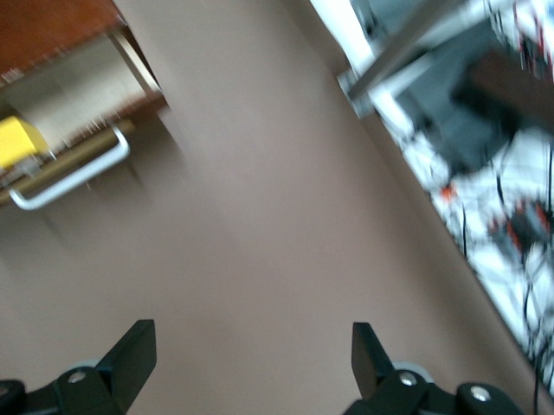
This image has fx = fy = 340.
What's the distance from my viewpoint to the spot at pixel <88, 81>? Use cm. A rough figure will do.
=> approx. 48 centimeters
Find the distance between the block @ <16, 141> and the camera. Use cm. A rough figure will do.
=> approx. 43 centimeters
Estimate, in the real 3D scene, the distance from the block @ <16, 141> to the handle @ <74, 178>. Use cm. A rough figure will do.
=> approx. 8 centimeters
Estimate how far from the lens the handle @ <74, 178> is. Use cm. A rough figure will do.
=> approx. 46 centimeters
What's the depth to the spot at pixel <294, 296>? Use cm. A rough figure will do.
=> approx. 64 centimeters
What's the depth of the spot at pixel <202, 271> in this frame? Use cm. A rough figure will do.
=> approx. 62 centimeters
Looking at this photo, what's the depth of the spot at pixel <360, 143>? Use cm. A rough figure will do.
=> approx. 68 centimeters
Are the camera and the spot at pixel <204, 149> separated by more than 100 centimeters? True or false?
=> false
